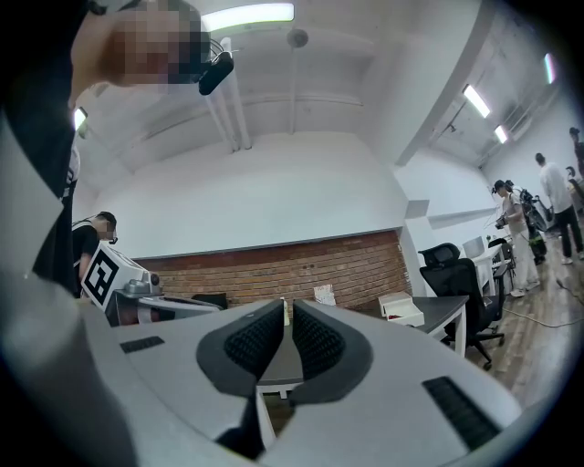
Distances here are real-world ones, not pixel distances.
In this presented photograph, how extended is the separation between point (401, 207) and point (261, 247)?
1.57 m

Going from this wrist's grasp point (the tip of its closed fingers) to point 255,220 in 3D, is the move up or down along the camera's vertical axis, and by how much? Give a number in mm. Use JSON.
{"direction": "up", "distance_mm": 173}

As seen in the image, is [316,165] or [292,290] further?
[316,165]

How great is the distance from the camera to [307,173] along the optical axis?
1.52m

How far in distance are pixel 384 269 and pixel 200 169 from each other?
2554 millimetres

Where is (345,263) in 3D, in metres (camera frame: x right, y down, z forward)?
(0.537, 0.303, 1.312)

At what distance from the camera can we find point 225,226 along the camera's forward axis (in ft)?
4.17

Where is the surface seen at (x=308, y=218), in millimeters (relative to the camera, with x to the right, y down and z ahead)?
(166, -138, 1314)

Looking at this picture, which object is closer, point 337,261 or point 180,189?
point 337,261

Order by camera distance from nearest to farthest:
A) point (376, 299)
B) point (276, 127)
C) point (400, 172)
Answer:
point (376, 299) → point (400, 172) → point (276, 127)

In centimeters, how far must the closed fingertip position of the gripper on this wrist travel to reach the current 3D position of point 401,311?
91.2

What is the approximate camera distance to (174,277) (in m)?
1.21

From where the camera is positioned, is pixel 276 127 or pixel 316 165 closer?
pixel 316 165

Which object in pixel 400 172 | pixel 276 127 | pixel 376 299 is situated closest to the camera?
pixel 376 299

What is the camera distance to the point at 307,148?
1706 millimetres

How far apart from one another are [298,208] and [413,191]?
132.4cm

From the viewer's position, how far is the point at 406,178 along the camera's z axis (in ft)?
4.25

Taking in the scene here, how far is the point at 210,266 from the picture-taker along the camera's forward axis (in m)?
1.27

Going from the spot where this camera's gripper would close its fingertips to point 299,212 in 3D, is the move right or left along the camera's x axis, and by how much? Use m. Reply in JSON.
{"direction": "right", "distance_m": 0.087}

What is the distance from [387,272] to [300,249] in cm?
97.0

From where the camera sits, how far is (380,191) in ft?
4.82

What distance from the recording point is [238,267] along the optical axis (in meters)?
1.28

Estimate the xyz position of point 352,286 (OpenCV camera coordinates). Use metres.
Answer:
(0.592, 0.524, 1.229)

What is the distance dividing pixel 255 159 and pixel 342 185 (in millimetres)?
1124

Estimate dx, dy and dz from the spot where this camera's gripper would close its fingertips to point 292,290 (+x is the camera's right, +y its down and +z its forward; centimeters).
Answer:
(1.6, 47.7, 110.9)

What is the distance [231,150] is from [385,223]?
83.31 inches

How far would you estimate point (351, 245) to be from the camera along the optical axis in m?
1.38
